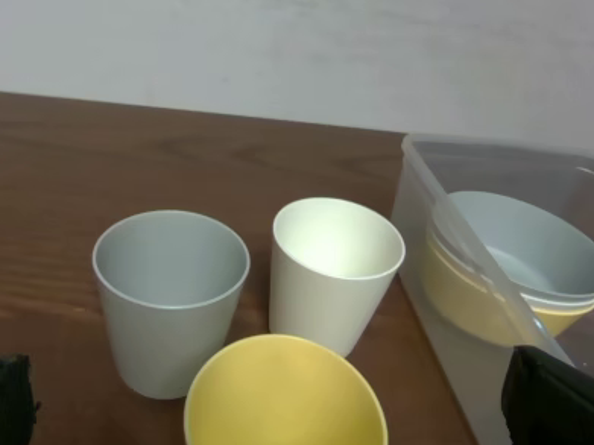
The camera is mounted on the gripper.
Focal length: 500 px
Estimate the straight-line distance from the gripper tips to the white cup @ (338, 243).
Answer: 23.2 centimetres.
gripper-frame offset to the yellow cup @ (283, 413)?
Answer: 1.2 centimetres to the right, 11.5 centimetres down and 8.9 centimetres forward.
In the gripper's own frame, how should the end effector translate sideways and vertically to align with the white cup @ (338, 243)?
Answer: 5.1 centimetres to the right and 9.4 centimetres down.
